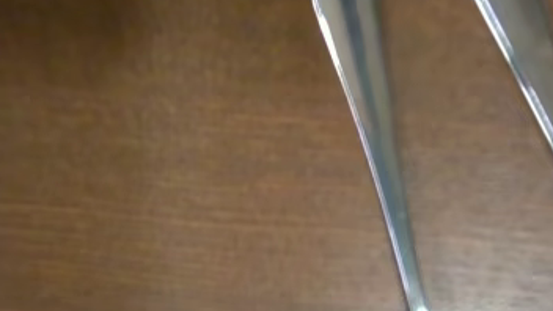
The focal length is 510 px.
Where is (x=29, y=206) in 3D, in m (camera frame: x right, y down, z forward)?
(-0.082, 0.017, 0.178)

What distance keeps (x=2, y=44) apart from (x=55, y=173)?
4.3 centimetres

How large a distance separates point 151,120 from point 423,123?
86mm

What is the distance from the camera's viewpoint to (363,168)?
0.529 ft

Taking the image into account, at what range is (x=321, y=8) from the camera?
153 millimetres

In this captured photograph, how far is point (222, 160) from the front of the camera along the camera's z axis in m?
0.17

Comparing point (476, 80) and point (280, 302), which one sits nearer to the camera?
point (476, 80)

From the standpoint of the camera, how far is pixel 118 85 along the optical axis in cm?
16.6

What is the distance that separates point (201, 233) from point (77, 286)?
49mm

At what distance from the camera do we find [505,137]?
153mm

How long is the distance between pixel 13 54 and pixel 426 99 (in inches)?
5.10

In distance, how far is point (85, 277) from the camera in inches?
7.13

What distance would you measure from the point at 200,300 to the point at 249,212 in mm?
37

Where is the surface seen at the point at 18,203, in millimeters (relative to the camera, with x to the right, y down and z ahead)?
(-86, 16, 179)

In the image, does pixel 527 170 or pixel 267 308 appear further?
pixel 267 308

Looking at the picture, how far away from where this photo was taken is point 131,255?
0.18 meters

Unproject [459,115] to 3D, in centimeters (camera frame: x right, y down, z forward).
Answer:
(5.7, -1.2, 15.4)

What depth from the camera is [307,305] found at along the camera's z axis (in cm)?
17.3

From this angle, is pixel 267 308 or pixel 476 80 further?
pixel 267 308

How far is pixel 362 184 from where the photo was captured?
0.16 m

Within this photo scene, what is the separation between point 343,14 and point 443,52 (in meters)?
0.03
